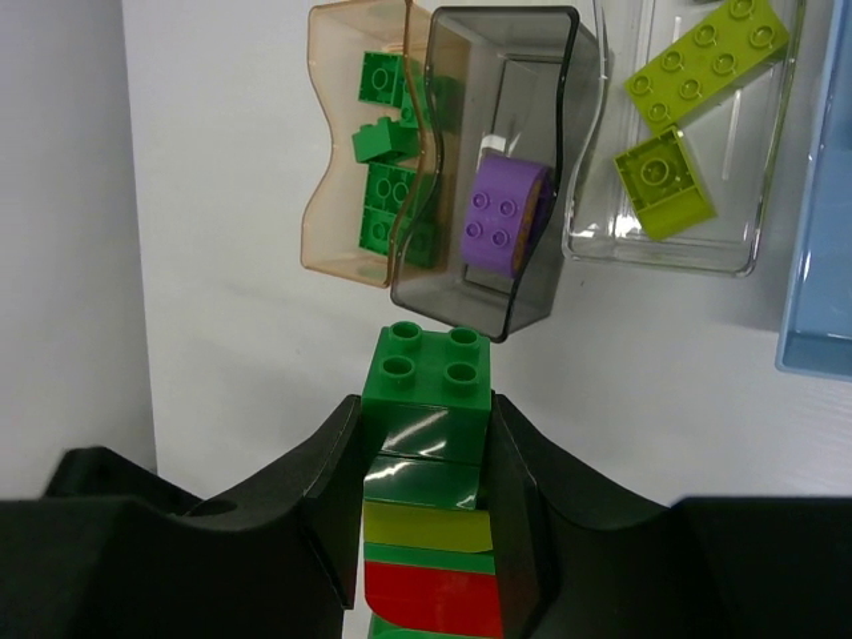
Measure the purple brick located at [503, 205] to the light blue bin located at [815, 346], straight line. (Unit: centimetres) 15.5
Please work out how wide the purple brick located at [503, 205] is. (Unit: centimetres) 3.5
Report the depth value at the purple brick located at [503, 205]. (Unit: centimetres) 27.4
What is the true length of the purple brick located at [503, 205], not its size in pixels? (Unit: centimetres) 6.1
